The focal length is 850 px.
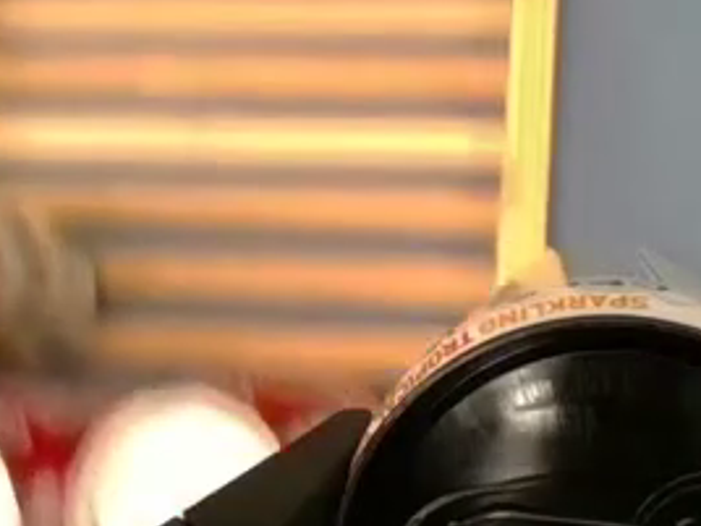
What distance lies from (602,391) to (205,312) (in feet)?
0.885

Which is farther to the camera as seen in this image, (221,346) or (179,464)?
(221,346)

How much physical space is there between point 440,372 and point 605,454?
0.059ft

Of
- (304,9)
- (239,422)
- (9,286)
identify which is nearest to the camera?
(239,422)

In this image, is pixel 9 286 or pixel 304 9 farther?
pixel 304 9

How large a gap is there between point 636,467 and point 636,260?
0.238 meters

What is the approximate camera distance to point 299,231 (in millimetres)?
334

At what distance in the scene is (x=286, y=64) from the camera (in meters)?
0.350

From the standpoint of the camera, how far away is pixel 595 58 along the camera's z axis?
321mm

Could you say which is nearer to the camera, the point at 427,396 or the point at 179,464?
the point at 427,396

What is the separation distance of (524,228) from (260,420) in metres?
0.140

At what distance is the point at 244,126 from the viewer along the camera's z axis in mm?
350

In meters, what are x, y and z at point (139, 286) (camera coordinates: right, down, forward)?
(-0.078, 0.010, 0.347)

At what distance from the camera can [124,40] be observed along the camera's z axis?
1.222 ft

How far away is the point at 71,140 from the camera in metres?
0.369

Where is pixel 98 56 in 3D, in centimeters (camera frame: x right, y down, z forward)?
(-9.9, -8.4, 37.4)

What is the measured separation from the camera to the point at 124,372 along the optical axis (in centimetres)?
34.1

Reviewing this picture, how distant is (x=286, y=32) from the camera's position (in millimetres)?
353

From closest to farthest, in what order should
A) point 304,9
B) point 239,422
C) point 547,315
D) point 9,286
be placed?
point 547,315 < point 239,422 < point 9,286 < point 304,9

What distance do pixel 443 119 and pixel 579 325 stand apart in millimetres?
256

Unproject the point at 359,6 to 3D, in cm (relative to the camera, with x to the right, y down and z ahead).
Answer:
(0.5, -10.1, 34.6)

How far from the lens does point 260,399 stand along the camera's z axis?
0.669 feet

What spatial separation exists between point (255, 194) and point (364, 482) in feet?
0.869
